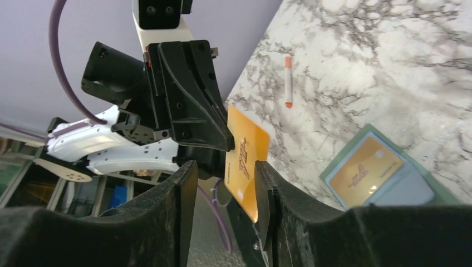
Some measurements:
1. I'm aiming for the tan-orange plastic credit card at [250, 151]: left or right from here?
Hmm, right.
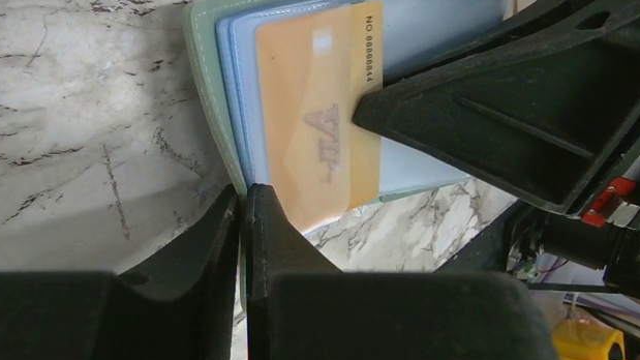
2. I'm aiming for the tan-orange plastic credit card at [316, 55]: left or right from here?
Hmm, right.
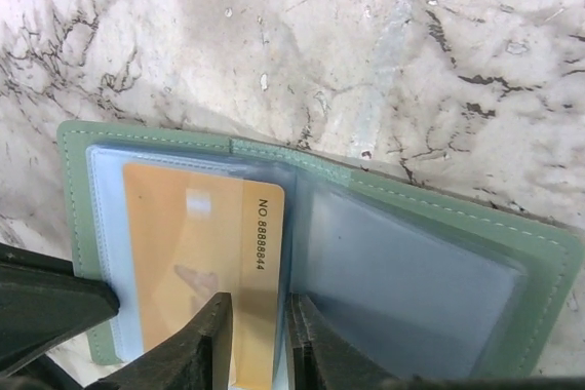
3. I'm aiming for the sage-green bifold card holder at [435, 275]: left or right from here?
Hmm, right.
